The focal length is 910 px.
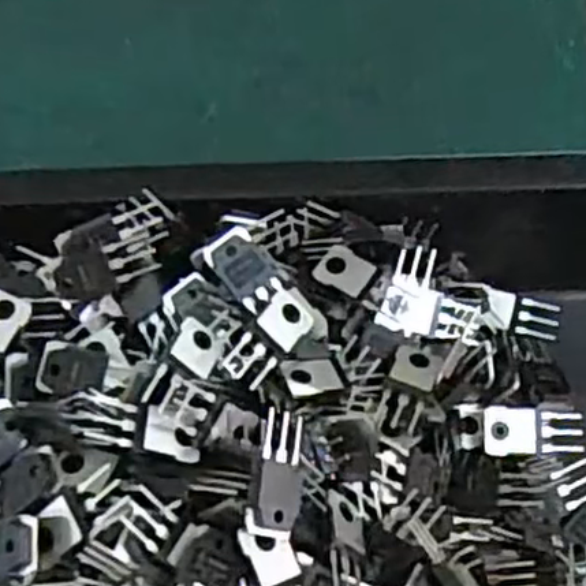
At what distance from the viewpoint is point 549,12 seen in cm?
41.2

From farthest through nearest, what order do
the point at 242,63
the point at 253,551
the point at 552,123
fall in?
the point at 242,63, the point at 552,123, the point at 253,551

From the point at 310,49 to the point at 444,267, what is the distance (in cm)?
15.8

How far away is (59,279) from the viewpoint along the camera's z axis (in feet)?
0.965

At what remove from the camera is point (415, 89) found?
1.335 ft

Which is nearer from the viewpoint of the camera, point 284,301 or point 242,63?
point 284,301

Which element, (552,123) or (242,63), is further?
(242,63)

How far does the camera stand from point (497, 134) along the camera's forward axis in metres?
0.392

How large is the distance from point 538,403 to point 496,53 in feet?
0.581

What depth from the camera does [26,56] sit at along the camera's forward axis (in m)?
0.433

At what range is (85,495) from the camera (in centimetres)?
26.4

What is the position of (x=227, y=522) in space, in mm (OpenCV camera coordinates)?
(-18, 64, 262)

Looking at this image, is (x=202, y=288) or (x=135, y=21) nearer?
(x=202, y=288)

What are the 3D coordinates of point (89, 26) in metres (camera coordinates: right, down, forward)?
(-0.101, -0.132, 0.449)

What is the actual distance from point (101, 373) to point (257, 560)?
0.242ft

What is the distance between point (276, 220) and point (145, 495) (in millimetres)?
96

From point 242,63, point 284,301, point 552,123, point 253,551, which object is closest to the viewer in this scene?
point 253,551

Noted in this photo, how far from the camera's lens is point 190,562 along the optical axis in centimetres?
25.2

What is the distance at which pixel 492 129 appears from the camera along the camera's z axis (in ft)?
1.289

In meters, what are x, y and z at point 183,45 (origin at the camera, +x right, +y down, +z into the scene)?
(-0.053, -0.121, 0.441)

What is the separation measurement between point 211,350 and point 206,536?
0.177 feet

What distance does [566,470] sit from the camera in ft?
1.020

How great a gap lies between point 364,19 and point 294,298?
7.91 inches
